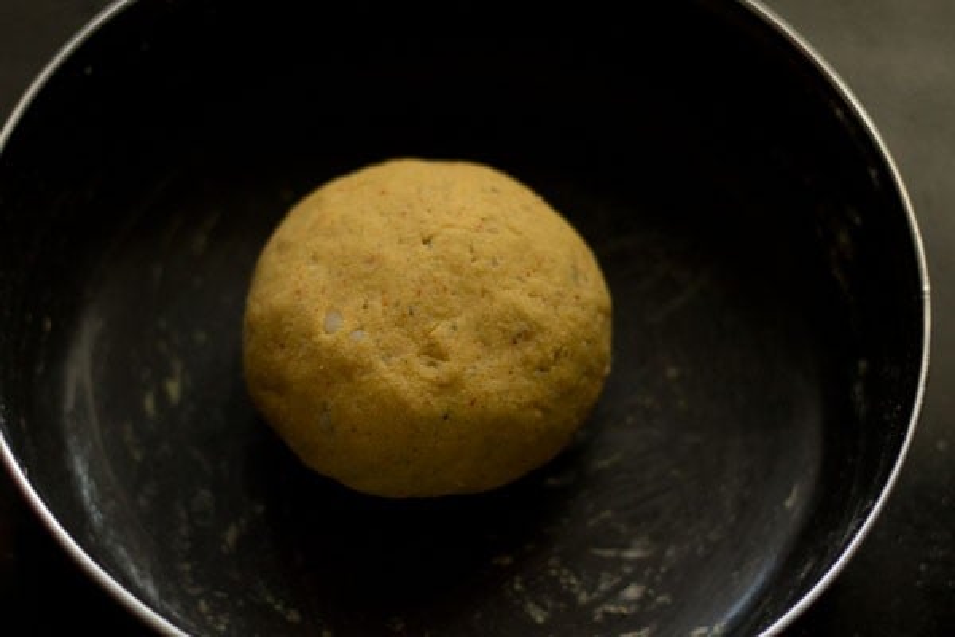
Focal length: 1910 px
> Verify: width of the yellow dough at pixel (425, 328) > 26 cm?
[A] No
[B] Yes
A
